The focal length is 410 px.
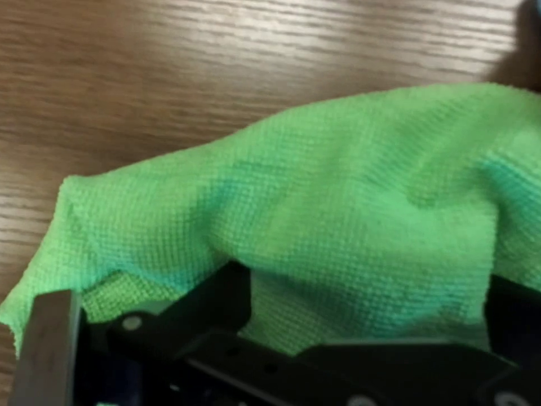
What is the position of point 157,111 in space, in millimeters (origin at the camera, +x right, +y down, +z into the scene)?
(-43, -35, 158)

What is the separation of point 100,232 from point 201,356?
0.060m

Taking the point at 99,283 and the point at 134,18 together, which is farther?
the point at 134,18

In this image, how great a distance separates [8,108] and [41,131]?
0.64 inches

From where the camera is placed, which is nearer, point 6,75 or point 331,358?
point 331,358

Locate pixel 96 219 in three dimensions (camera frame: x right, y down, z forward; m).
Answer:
(-0.054, 0.005, 0.129)

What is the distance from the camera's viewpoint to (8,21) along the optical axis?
0.533 ft

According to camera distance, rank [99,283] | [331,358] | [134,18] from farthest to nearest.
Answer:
[134,18], [99,283], [331,358]

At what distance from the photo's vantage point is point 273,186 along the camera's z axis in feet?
0.428

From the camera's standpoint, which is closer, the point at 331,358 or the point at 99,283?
the point at 331,358

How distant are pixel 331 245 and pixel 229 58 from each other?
83mm

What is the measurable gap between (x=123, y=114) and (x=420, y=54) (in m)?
0.112

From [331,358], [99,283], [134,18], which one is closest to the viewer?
[331,358]

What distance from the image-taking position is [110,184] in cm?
13.4

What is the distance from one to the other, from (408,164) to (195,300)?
75 mm

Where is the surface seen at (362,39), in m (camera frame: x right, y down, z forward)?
(0.033, -0.058, 0.148)

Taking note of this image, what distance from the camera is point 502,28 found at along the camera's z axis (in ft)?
0.467

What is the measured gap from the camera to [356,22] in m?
0.147

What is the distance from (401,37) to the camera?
0.146 metres

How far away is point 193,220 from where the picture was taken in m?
0.127

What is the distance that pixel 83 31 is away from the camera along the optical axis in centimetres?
15.9

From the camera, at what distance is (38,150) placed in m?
0.165

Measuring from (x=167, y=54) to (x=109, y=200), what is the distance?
0.062 metres
